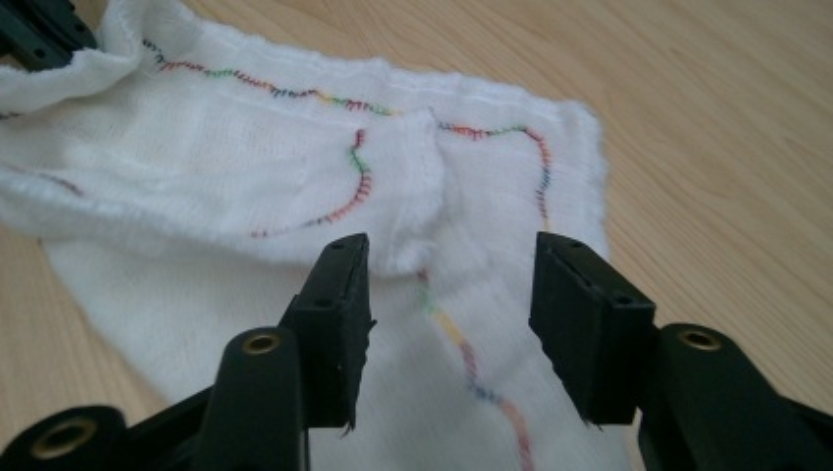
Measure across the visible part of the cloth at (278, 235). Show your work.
Actual size ≈ 21.5 cm
Edge pixels: (32, 235), (606, 235)
Size in the image = 606 - 32 = 574 px
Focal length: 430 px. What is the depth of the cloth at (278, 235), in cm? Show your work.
Distance from the camera = focal length × actual size / size in the image = 430 × 21.5 / 574 = 16.1 cm
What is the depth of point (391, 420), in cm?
13.2
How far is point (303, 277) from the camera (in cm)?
14.8
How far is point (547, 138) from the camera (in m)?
0.20
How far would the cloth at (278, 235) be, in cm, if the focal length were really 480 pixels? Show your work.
Distance from the camera = focal length × actual size / size in the image = 480 × 21.5 / 574 = 18.0 cm
